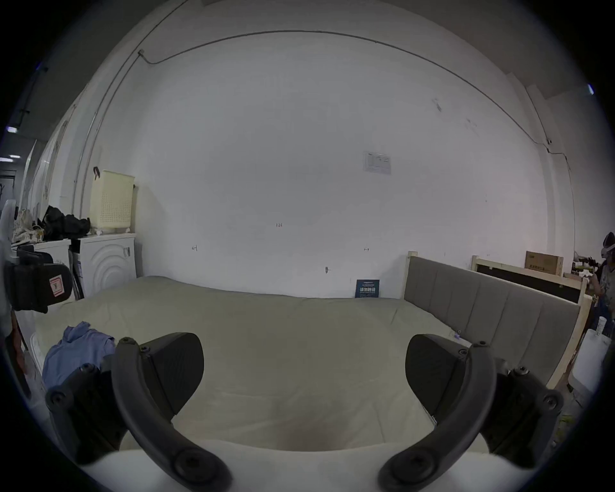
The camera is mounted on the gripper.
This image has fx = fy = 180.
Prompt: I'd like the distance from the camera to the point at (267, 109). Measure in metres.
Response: ~1.104 m

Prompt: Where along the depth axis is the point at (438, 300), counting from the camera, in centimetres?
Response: ~77.4 cm

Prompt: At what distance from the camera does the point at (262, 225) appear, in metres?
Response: ~1.188 m

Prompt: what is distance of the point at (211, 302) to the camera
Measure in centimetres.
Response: ~90.4 cm

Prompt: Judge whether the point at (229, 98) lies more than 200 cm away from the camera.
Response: no

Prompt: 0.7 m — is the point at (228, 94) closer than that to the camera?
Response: no

